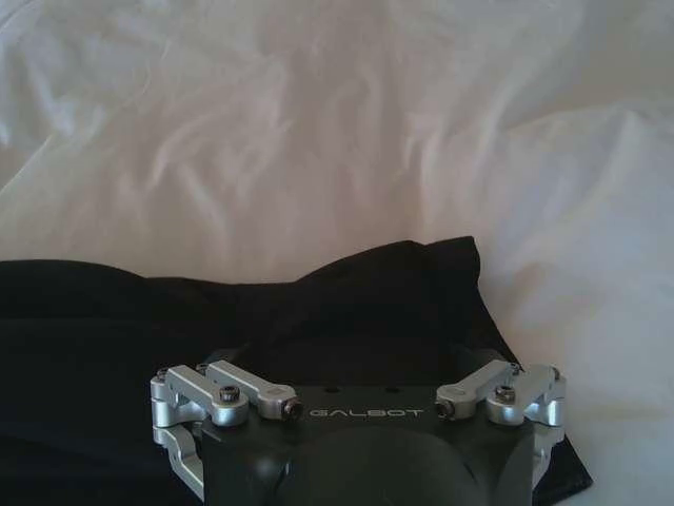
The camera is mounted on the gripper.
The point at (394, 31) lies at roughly 37.6 centimetres from the camera.
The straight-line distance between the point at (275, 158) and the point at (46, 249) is 15.1 centimetres.
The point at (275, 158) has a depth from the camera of 28.1 centimetres.
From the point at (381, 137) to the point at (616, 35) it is 22.8 centimetres.
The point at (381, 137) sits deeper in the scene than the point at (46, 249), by 4.5 centimetres.
